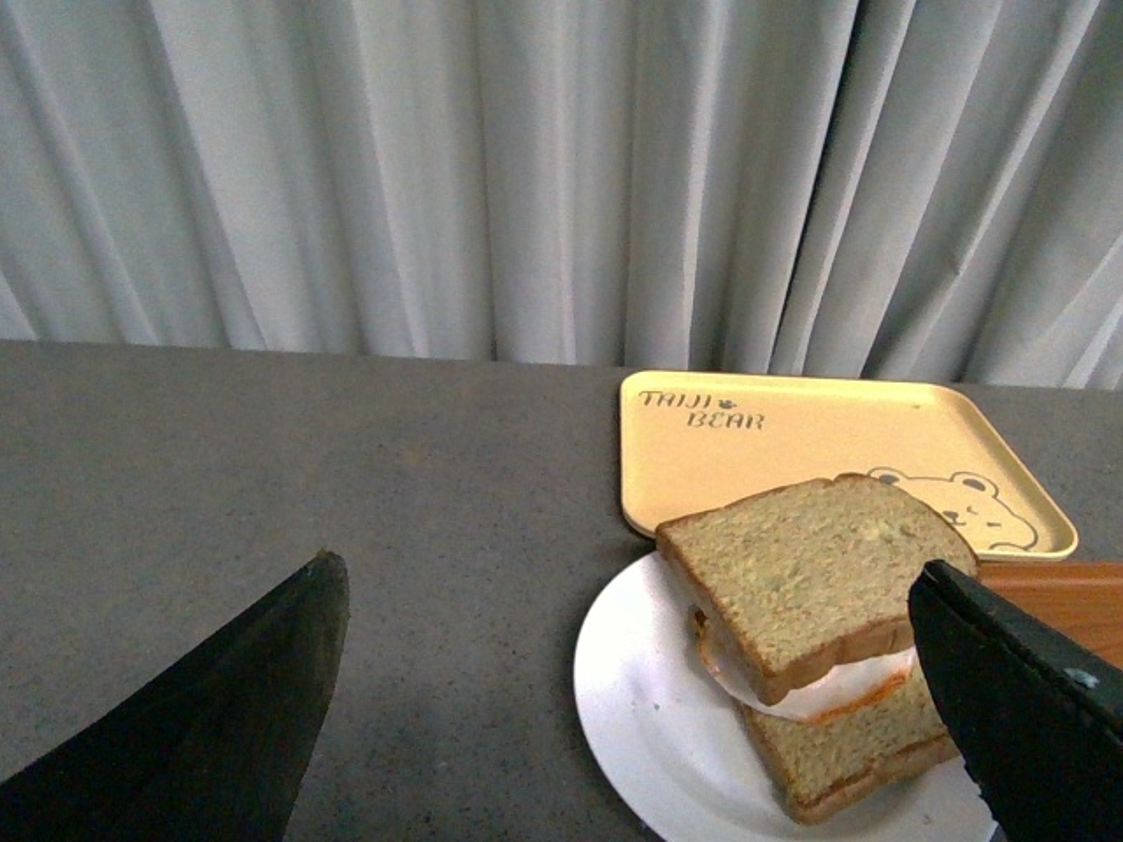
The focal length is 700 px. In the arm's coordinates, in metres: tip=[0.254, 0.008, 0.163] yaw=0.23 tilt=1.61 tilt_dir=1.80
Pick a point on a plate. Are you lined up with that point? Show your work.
Plate: at (669, 741)
Where the gripper would land if lowered straight down: below the image
Offset right in the image ≈ 0.051 m
Offset up in the image ≈ 0.151 m
Image right, in the arm's axes = (cos(yaw), sin(yaw)) = (cos(0.23), sin(0.23)) = (0.974, 0.228)
Image up, in the arm's axes = (-sin(yaw), cos(yaw)) = (-0.228, 0.974)
Move = offset right × image right + offset up × image up = 0.051 × (0.974, 0.228) + 0.151 × (-0.228, 0.974) = (0.015, 0.159) m
Target = tip + move = (0.254, 0.008) + (0.015, 0.159) = (0.269, 0.167) m
Length of the move = √(0.015² + 0.159²) = 0.160 m
Lined up (within 0.02 m)? 0.160 ≥ 0.02, so no
